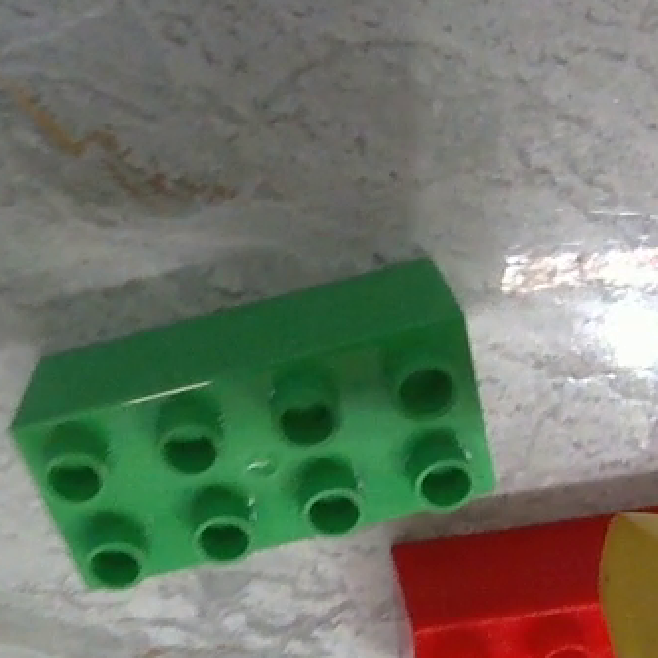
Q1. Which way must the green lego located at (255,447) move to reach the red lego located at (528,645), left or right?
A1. right

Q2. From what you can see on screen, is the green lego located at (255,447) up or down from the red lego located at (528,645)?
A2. up

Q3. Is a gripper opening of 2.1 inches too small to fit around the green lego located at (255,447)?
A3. No.

